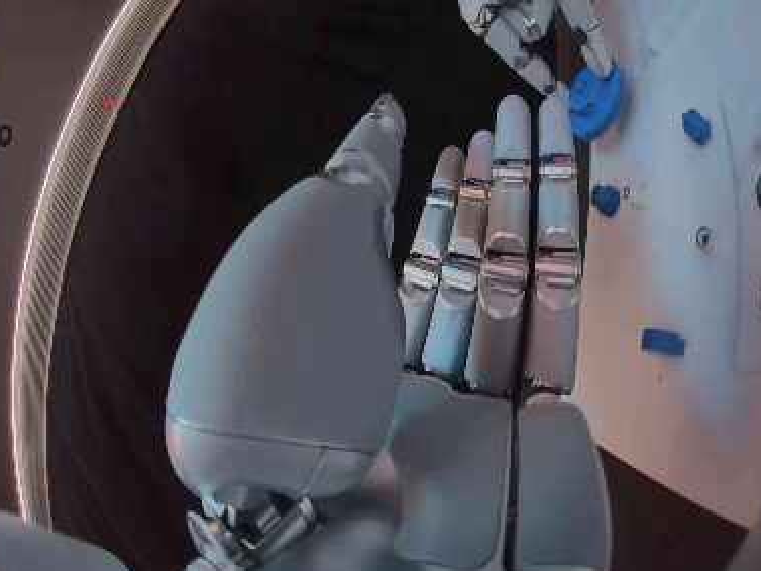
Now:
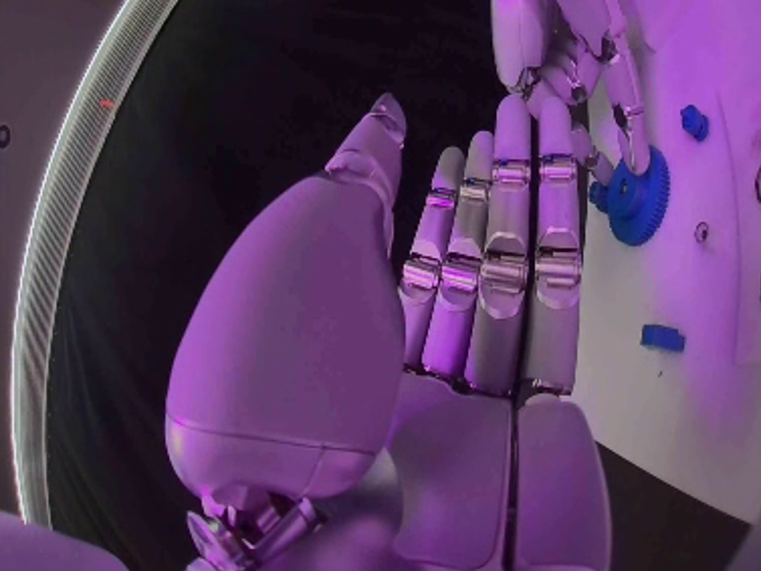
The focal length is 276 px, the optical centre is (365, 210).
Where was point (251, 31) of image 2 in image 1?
[252, 31]
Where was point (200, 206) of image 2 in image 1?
[201, 207]
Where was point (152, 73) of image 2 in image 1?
[153, 74]
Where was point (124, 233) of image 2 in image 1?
[124, 233]
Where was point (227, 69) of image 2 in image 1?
[227, 70]
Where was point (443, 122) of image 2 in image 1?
[442, 122]
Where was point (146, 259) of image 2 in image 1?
[146, 259]
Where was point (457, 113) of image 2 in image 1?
[456, 114]
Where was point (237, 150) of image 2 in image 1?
[237, 150]
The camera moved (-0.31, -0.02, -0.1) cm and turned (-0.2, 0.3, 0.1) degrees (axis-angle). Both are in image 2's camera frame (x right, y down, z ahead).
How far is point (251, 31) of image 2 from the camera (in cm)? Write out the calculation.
In image 1: (252, 31)
Lens distortion: too large to triangulate
Estimated depth ≈ 80.6 cm
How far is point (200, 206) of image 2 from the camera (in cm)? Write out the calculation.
In image 1: (201, 207)
Lens distortion: too large to triangulate
Estimated depth ≈ 65.6 cm
